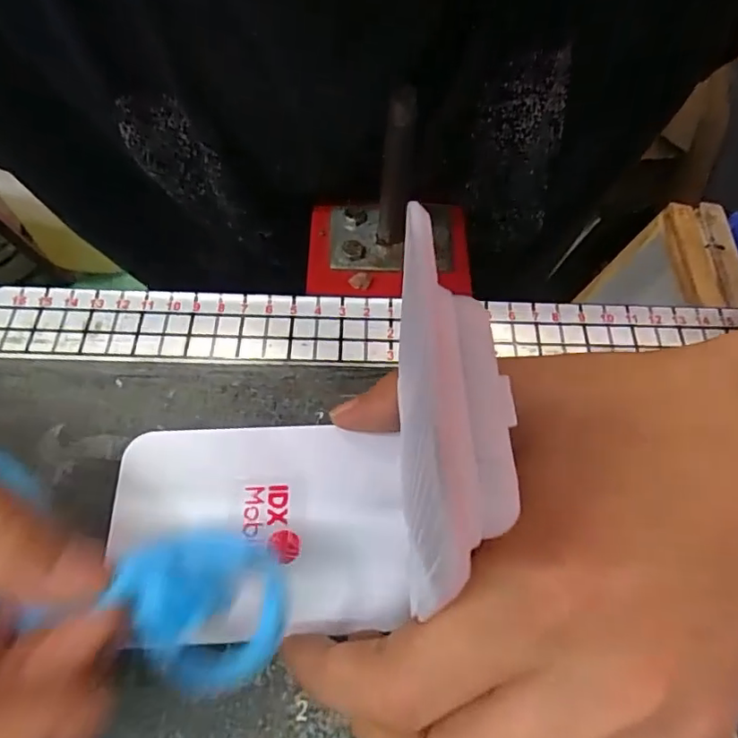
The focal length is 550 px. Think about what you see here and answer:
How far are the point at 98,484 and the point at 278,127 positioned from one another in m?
0.22

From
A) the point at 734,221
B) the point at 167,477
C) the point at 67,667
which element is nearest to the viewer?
the point at 67,667

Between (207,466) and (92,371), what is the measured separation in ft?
0.21

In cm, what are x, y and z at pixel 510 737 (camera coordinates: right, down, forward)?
(2.9, 7.5, 11.4)

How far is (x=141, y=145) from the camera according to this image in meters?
0.23

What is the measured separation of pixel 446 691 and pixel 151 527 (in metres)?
0.11

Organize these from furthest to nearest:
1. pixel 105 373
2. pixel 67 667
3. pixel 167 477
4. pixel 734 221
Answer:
pixel 734 221 > pixel 105 373 > pixel 167 477 > pixel 67 667

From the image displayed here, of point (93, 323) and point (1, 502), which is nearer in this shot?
point (1, 502)

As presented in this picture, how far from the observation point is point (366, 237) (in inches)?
10.58

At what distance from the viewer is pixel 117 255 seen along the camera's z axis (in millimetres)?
307

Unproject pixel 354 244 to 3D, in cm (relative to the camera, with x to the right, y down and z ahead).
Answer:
(-0.7, -6.0, 26.4)

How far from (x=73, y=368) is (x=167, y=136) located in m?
0.10

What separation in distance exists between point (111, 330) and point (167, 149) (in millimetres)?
84

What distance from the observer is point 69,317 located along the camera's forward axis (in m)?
0.22

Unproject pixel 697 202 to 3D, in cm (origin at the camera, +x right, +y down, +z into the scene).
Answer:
(51.0, -25.8, 83.7)

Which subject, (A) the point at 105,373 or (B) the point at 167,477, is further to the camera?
(A) the point at 105,373

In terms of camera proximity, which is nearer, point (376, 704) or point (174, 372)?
point (376, 704)

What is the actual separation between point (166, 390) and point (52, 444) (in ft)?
0.14

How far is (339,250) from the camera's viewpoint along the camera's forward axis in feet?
0.87

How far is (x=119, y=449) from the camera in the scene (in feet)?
0.65

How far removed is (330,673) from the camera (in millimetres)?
134

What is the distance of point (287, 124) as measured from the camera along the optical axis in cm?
31.4

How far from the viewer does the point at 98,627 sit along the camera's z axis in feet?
0.41
